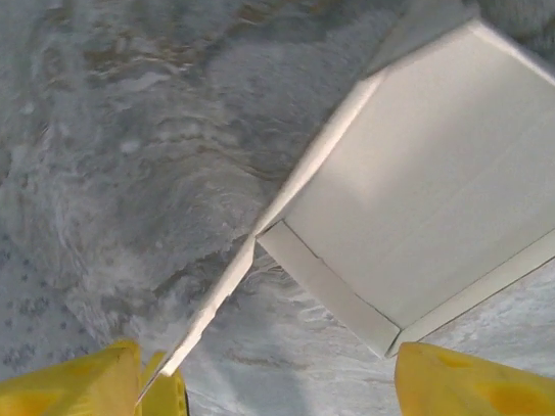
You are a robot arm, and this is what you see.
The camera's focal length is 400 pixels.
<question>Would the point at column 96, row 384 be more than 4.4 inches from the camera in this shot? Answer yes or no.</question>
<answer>No</answer>
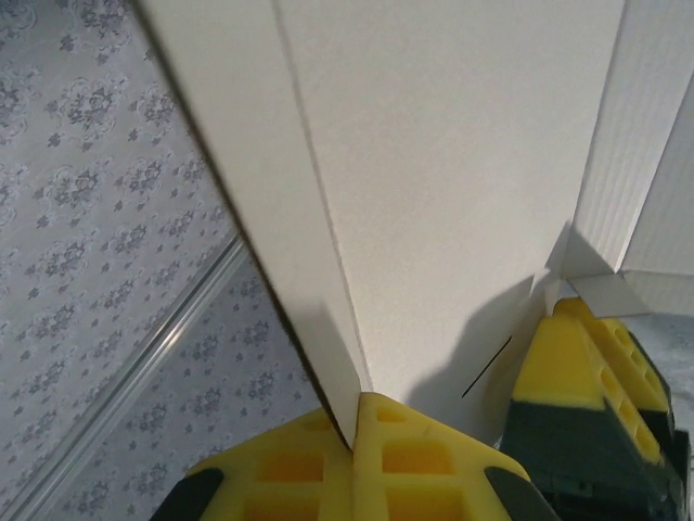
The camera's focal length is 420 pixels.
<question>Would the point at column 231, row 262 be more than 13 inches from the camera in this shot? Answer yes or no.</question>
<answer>Yes</answer>
